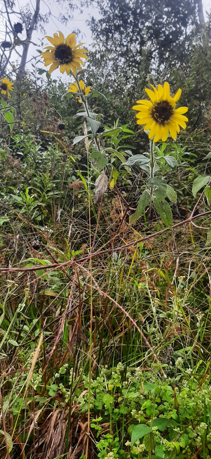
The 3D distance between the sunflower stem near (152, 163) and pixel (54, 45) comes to 332 mm.
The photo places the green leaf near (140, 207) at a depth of 574 mm.
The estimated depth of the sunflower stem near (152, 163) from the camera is 574 mm.
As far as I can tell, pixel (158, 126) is 527 mm from the camera.
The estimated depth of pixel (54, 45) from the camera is 646 mm.
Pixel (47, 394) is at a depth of 542 mm.
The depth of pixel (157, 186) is 578 mm.
